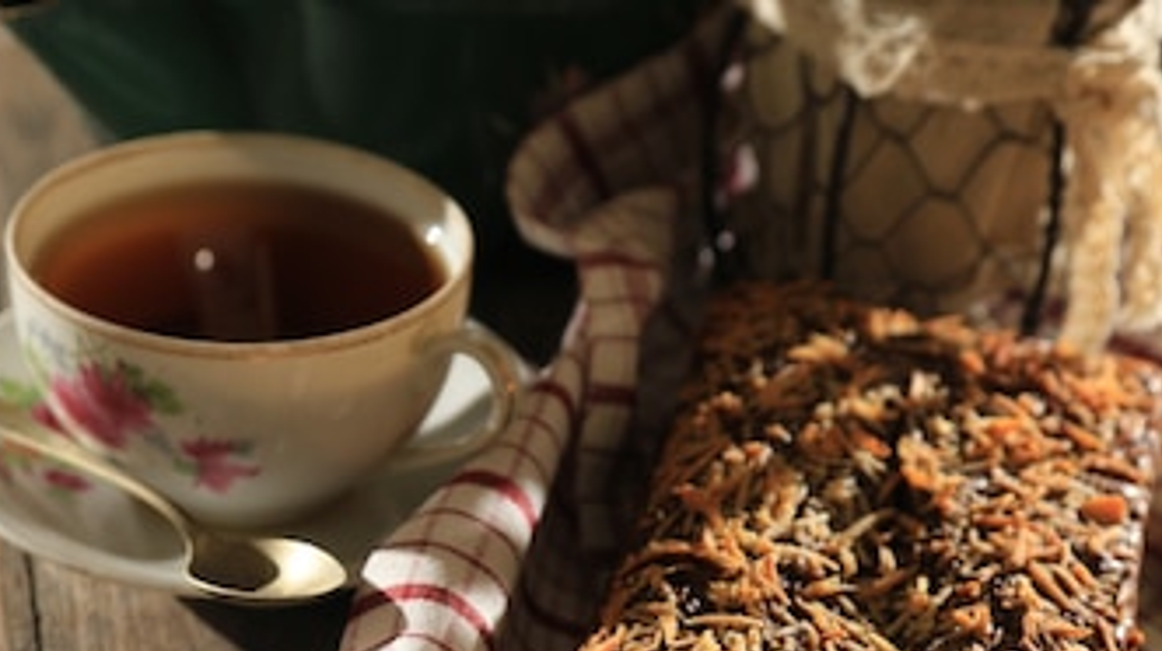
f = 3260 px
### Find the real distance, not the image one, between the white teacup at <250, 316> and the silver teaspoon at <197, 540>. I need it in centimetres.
Around 6.0 cm, point to point.

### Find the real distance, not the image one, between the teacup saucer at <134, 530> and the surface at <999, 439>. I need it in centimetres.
Around 18.2 cm, point to point.

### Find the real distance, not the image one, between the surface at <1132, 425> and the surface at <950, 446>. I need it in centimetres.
Around 4.2 cm, point to point.

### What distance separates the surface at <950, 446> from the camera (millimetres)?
670 mm from the camera.

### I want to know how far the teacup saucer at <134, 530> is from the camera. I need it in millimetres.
Looks like 687 mm.

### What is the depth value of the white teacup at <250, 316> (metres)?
That's 0.706 m.

